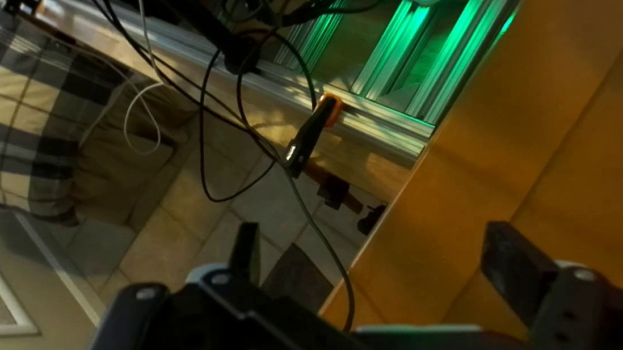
**Question:** camera to the spot at (64, 66) distance pls
(Unit: m) Use a full sentence.
**Answer:** From where the picture was taken, the spot at (64, 66) is about 1.12 metres away.

**Question:** Quick check: how far is the spot at (366, 3) from the spot at (118, 180)? (Unit: m) Use a full sentence.
**Answer:** The 3D distance between the spot at (366, 3) and the spot at (118, 180) comes to 1.22 metres.

**Question:** How far from the camera would you say the spot at (394, 166) is? (Unit: m) Use a full sentence.
**Answer:** In this image, the depth of the spot at (394, 166) is roughly 0.47 metres.

**Question:** Give me the depth of the spot at (118, 180). (Unit: m) Use a full sentence.
**Answer:** From where the picture was taken, the spot at (118, 180) is about 1.43 metres away.

**Question:** Between the spot at (28, 150) and the spot at (346, 125), which is at greater depth? Use a full sentence.
**Answer:** For the spot at (28, 150) versus the spot at (346, 125), the deeper object is the spot at (28, 150).

**Question:** How far away from the viewer does the spot at (366, 3) sit? (Unit: m) Use a full sentence.
**Answer:** As far as I can tell, the spot at (366, 3) is 0.48 metres from the camera.

**Question:** what is distance of the spot at (426, 121) to the camera
(Unit: m) Use a full sentence.
**Answer:** The camera sees the spot at (426, 121) at a depth of 0.44 metres.

**Question:** I need the actual distance from the spot at (64, 66) to the spot at (426, 121), not the on-screen one. (Unit: m) Use a full sentence.
**Answer:** The spot at (64, 66) and the spot at (426, 121) sit about 1.07 metres from each other.

